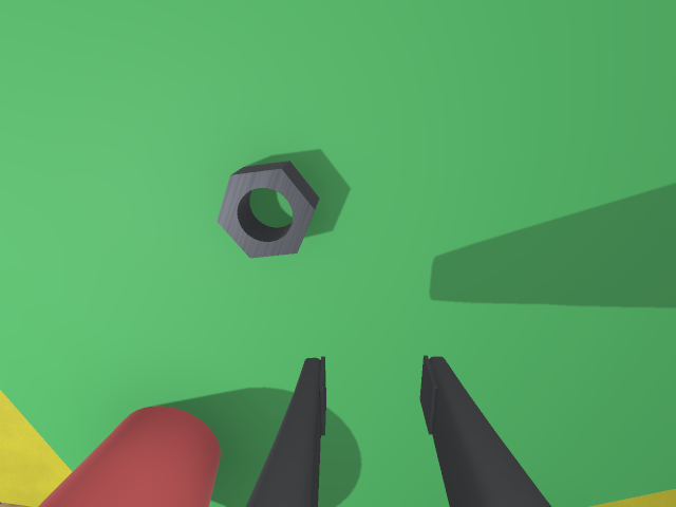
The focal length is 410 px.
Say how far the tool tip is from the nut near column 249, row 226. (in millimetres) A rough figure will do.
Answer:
~74 millimeters.
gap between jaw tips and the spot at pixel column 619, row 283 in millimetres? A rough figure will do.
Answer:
~115 millimeters.
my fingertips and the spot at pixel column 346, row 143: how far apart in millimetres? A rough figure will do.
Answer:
~85 millimeters.
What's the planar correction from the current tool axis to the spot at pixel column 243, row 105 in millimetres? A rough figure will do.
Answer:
46 millimeters to the left, 77 millimeters up.
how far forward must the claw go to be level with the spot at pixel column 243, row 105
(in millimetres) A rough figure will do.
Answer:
~59 millimeters.
